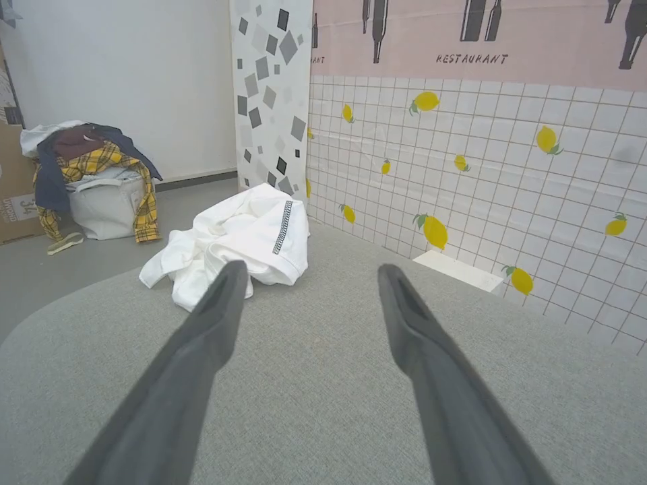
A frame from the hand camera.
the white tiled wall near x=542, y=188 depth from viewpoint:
0.786 metres
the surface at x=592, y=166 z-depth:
0.711 metres
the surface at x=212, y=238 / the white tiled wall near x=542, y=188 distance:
0.743 metres
